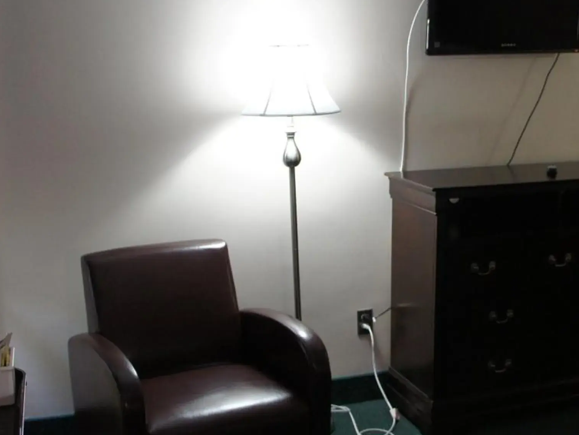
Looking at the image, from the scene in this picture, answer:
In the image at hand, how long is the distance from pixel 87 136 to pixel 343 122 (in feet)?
3.16

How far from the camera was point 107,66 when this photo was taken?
2.90 meters

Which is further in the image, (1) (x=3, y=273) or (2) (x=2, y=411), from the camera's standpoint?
(1) (x=3, y=273)

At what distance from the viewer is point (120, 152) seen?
117 inches

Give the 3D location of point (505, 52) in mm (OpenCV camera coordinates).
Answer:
(876, -670, 3211)

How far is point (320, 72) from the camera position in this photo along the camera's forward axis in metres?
3.10

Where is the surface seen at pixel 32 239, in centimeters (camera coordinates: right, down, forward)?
(-90, 8, 293)

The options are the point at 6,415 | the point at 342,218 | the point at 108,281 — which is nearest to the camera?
the point at 6,415

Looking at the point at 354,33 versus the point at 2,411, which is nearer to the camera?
the point at 2,411

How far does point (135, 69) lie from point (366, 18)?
2.96 feet

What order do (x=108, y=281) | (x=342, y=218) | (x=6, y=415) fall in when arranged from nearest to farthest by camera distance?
(x=6, y=415), (x=108, y=281), (x=342, y=218)

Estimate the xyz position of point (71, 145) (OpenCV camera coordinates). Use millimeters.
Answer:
(-762, -254, 2918)

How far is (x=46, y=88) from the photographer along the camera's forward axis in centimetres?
286

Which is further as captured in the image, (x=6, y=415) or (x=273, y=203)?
(x=273, y=203)

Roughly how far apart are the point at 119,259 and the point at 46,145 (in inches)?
20.1

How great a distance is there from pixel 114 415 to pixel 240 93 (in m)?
1.28

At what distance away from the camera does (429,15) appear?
3104 mm

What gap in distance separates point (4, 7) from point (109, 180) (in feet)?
2.21

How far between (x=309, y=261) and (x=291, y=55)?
0.85 meters

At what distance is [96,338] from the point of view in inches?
99.6

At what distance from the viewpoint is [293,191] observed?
2966 millimetres

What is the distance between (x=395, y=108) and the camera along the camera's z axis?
322 cm

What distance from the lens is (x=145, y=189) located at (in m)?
3.01
